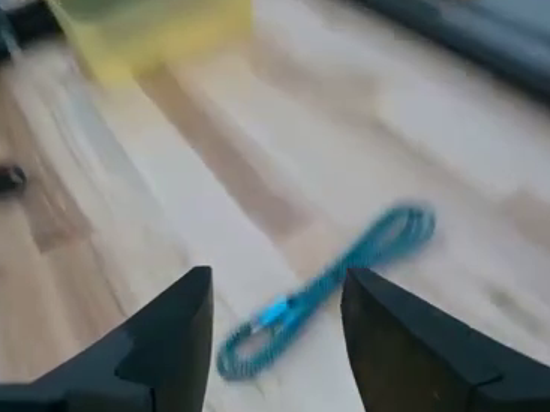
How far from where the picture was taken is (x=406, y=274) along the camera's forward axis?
0.287 meters

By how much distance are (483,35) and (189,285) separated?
40.3cm

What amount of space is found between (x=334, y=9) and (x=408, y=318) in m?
0.468

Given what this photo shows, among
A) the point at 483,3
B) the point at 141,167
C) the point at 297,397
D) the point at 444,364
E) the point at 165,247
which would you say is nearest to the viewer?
the point at 444,364

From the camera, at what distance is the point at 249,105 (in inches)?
15.89

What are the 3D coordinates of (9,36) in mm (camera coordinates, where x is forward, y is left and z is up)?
(480, 277, 177)

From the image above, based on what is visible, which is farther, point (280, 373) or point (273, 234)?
point (273, 234)

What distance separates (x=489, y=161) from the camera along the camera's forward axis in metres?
0.340

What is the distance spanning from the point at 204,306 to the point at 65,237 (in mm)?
273

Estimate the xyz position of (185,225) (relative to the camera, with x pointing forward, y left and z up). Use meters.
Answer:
(0.323, 0.061, -0.013)

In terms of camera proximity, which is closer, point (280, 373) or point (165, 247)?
point (280, 373)

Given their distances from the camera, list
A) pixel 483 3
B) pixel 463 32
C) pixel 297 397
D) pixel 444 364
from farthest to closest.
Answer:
pixel 483 3
pixel 463 32
pixel 297 397
pixel 444 364

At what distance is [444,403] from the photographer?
0.066 meters

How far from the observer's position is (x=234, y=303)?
282 mm

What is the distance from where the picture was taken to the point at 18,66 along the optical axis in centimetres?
48.0

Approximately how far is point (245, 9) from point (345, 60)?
0.123 metres

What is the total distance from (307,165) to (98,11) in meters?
0.311

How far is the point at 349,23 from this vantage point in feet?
1.552

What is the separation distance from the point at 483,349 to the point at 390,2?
45.4 centimetres

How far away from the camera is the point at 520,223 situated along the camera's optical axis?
30.4 cm

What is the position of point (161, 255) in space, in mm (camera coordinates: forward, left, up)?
(309, 74, -32)

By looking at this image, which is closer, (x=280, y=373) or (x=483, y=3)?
(x=280, y=373)

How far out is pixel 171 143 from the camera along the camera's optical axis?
0.381 metres
